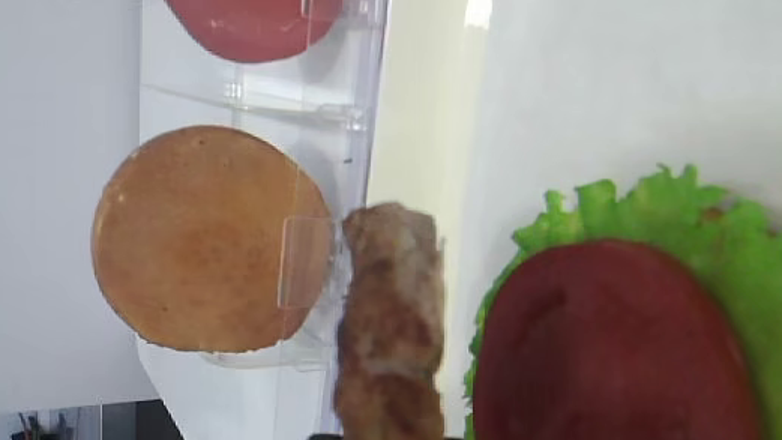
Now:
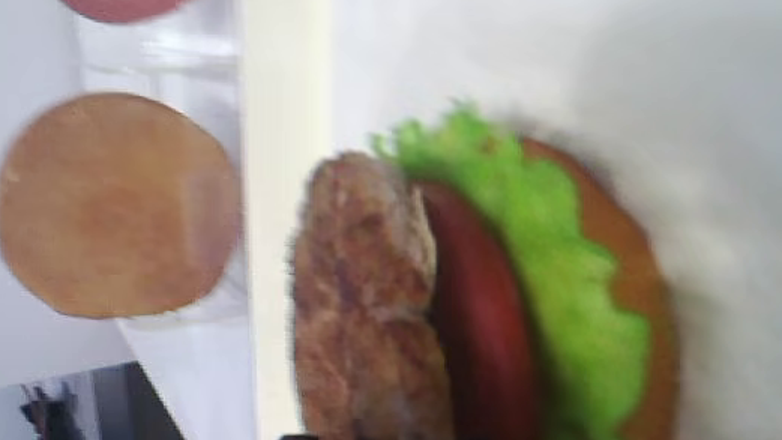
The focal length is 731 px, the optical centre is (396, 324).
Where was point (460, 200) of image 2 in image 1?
[671, 262]
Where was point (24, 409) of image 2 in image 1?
[15, 438]
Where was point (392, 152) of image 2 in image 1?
[570, 210]
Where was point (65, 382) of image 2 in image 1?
[63, 414]
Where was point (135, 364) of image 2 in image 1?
[159, 402]
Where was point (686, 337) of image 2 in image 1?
out of view
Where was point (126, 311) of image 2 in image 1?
[209, 346]
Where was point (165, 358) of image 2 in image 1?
[197, 399]
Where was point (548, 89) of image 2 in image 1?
[752, 165]
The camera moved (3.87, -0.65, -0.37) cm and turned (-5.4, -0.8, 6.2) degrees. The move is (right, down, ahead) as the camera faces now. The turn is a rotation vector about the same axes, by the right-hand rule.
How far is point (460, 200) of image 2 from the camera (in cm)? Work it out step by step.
Match in image 1: (671, 262)
Lens distortion: small
Corrected for the turn = (671, 262) rotated by (5.4, 0.8, -6.2) degrees = (675, 161)
Disparity in x = 675 - 460 = 215 px
Pixels from centre = 675 - 396 = 279 px
Depth = (focal length × move right - pixels from centre × move ahead) / disparity = (731 × 3.87 - 279 × (-0.37)) / 215 = (2828.97 - (-103.23)) / 215 = 2932.2 / 215 = 13.6 cm
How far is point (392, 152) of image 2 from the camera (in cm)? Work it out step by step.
Match in image 1: (570, 210)
Lens distortion: small
Corrected for the turn = (570, 210) rotated by (5.4, 0.8, -6.2) degrees = (567, 118)
Disparity in x = 567 - 392 = 175 px
Pixels from centre = 567 - 396 = 171 px
Depth = (focal length × move right - pixels from centre × move ahead) / disparity = (731 × 3.87 - 171 × (-0.37)) / 175 = (2828.97 - (-63.27)) / 175 = 2892.24 / 175 = 16.5 cm
